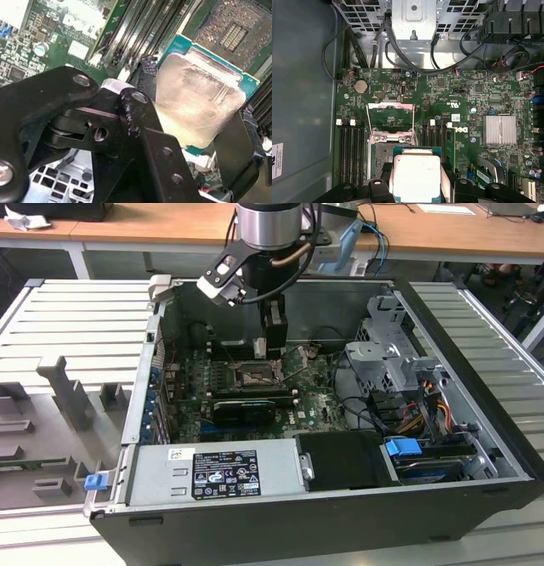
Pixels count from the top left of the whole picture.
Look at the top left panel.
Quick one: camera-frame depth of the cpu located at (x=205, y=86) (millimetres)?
Its depth is about 140 mm.

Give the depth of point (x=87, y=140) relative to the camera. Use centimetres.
Its depth is about 10.7 cm.

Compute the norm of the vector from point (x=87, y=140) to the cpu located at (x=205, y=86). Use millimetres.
Approximately 60 mm.

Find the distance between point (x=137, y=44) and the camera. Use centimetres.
I'd say 24.0 cm.

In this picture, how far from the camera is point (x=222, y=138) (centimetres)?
It's 14.7 cm away.

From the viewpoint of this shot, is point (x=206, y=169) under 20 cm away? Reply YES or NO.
NO.

